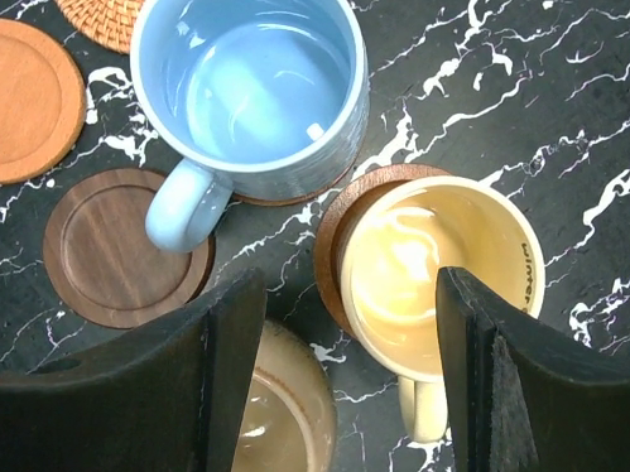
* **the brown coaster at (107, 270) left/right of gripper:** left
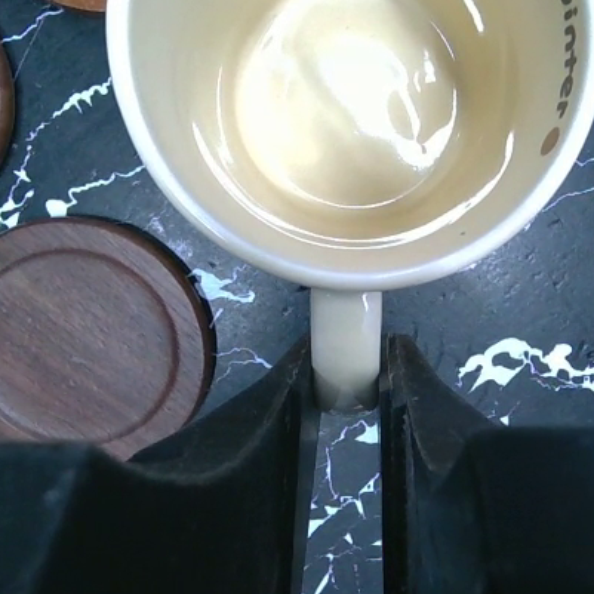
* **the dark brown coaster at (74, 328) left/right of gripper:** left
